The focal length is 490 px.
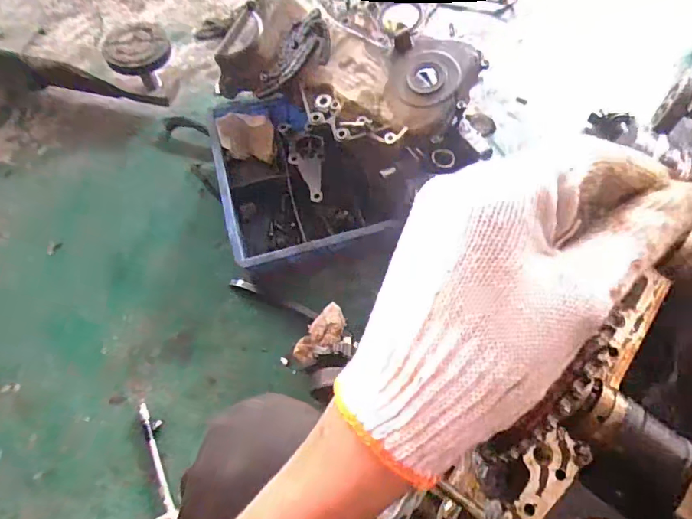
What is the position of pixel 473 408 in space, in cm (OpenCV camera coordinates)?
(4.0, 4.6, 15.2)

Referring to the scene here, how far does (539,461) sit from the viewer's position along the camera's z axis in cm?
21.6

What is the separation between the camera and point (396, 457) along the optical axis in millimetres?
159

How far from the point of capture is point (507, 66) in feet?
3.684

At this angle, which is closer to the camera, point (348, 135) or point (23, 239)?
point (348, 135)

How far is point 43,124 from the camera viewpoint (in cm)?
107.8

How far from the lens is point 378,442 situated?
0.530 ft

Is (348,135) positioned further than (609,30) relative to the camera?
No

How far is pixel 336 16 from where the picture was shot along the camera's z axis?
0.868 m

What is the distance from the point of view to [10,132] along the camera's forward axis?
106.1 centimetres

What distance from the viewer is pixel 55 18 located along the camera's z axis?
4.054 ft

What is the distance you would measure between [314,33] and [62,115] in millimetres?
654

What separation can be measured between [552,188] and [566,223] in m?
0.015

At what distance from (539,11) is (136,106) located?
0.960 m

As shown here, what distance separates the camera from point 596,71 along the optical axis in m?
1.103

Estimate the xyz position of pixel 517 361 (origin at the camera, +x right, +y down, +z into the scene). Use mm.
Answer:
(53, 32, 151)

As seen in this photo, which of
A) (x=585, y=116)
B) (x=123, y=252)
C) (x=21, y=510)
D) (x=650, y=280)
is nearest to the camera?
(x=650, y=280)

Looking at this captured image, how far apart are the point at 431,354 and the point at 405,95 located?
0.677m

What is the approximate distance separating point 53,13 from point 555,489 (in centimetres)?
150.8

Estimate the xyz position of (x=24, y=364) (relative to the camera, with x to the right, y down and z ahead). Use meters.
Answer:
(-0.695, 0.227, 1.058)

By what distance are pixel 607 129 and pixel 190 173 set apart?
84.8 centimetres

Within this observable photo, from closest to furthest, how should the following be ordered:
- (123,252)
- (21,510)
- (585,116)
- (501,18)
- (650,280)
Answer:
(650,280)
(21,510)
(123,252)
(585,116)
(501,18)

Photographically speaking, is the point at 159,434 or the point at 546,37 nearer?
the point at 159,434
